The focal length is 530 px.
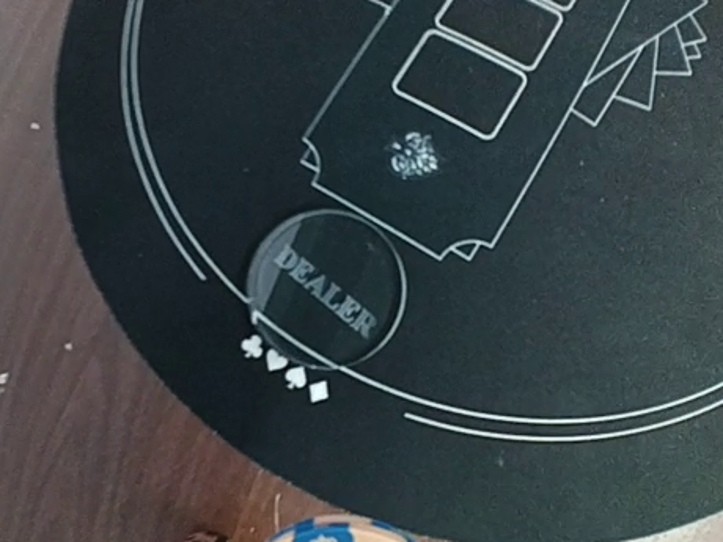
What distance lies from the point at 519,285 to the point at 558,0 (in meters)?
0.124

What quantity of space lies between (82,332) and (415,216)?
0.533ft

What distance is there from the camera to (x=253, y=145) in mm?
215

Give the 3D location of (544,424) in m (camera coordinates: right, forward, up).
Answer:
(0.069, 0.185, -0.057)

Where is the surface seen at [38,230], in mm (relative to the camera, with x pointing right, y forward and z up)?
(-165, 237, 24)

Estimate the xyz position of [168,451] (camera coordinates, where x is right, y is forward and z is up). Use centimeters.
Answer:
(-8.5, 21.3, -7.9)

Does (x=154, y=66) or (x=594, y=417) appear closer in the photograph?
(x=594, y=417)

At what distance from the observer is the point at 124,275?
22.2cm

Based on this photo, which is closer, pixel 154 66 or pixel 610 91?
pixel 610 91

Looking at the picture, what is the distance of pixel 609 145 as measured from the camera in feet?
0.620

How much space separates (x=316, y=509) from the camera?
0.200 meters

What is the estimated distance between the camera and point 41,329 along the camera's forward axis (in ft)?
0.760

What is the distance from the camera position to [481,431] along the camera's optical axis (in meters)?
0.189

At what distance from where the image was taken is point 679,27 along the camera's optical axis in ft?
0.612

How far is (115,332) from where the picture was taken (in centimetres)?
22.2

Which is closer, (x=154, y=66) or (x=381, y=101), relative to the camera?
(x=381, y=101)

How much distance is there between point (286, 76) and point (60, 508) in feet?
0.782

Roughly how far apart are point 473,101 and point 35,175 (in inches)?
8.65

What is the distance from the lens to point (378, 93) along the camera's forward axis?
0.680 feet

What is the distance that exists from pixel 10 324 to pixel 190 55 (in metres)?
0.166

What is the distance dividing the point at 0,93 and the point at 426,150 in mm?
251
